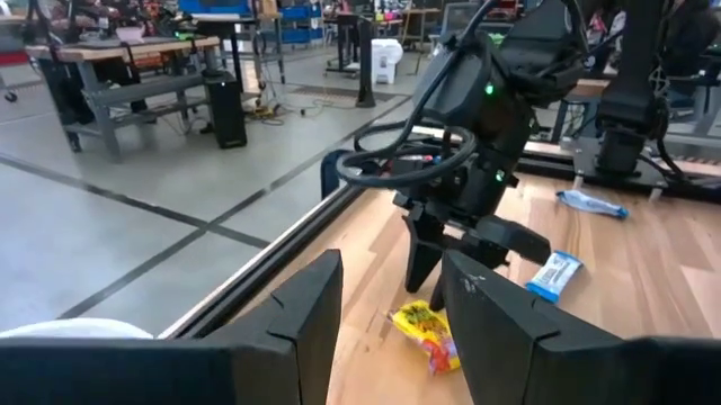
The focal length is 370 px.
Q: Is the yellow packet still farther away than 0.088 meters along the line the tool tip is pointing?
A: yes
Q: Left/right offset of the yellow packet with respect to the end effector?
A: right: 0.040 meters
